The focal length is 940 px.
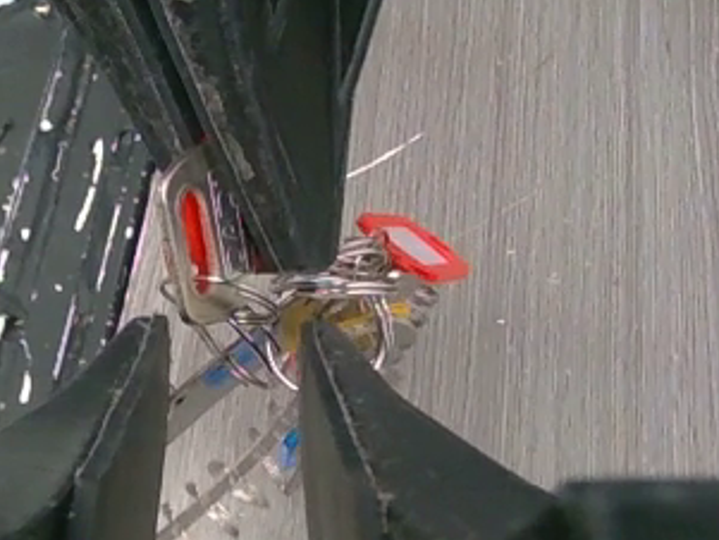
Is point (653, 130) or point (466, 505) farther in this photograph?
point (653, 130)

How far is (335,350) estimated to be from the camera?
4.98 inches

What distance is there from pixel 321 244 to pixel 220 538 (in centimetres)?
28.3

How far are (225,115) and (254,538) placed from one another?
12.01 inches

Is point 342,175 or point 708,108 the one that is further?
point 708,108

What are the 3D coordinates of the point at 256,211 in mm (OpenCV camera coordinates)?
(-15, -8, 134)

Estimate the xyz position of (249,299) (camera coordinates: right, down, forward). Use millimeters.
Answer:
(-16, 4, 138)

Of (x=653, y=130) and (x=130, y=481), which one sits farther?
(x=653, y=130)

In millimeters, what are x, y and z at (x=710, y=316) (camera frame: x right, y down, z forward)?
(158, 21, 450)

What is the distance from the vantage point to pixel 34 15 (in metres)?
0.48

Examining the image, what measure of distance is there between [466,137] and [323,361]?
364 mm

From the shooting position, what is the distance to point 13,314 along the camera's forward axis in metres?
0.42

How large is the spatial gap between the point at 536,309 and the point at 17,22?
30.2 cm

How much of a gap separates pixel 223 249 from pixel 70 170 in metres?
0.34

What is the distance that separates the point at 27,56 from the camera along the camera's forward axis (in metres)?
0.47

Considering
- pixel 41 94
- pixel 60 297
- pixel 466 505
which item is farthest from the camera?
pixel 41 94

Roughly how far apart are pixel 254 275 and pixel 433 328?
30.3 centimetres

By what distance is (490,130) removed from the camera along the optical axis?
476mm

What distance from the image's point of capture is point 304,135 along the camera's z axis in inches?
5.36

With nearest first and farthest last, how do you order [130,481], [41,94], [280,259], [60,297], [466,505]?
[466,505] < [130,481] < [280,259] < [60,297] < [41,94]

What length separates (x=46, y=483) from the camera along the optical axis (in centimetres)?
7.9

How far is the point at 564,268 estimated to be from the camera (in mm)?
452

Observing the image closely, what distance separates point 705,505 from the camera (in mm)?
37
